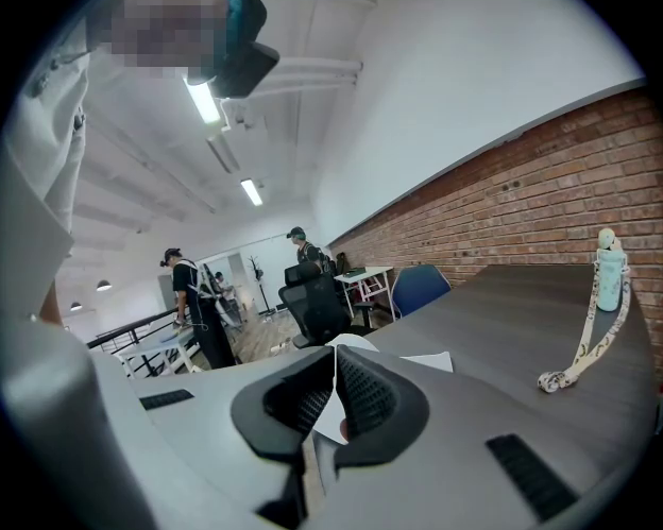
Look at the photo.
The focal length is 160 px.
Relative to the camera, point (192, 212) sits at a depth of 4.12 m.
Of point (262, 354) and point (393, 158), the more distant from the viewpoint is point (262, 354).
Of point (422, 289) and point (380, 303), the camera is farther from point (380, 303).
